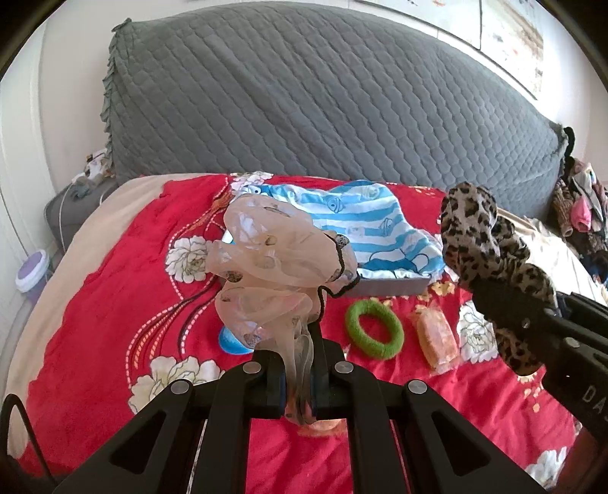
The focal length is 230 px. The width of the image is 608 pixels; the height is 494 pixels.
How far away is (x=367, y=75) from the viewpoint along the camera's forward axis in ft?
1.618

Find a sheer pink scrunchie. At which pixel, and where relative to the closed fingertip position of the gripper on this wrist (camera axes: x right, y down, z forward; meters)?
(274, 258), offset (-0.009, -0.035, -0.048)

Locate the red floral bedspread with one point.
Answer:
(113, 304)

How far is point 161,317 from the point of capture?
0.256m

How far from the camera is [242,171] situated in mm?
638

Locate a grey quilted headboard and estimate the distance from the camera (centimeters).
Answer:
[323, 106], 54.9 centimeters

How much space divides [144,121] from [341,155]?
61.5 centimetres

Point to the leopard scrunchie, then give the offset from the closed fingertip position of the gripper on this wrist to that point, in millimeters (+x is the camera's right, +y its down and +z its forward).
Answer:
(483, 247), offset (89, -41, -42)

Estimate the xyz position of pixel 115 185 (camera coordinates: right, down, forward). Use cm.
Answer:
(-63.1, -25.7, 58.7)

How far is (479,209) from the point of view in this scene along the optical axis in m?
0.094

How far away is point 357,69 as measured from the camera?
0.484 m

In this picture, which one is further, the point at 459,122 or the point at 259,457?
the point at 459,122

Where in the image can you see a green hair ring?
[374,328]

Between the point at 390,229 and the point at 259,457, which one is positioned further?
the point at 390,229

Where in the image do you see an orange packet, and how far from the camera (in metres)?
[435, 338], 0.242 metres

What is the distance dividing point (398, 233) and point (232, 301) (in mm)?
366

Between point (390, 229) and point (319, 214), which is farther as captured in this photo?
point (319, 214)

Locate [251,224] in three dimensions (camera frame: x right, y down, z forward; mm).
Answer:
(-18, -13, 84)

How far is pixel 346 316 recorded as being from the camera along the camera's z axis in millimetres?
281

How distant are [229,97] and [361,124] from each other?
1.256 feet

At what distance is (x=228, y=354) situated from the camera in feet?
0.817

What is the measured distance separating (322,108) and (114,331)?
0.681 m

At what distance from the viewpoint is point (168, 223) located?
1.281 feet
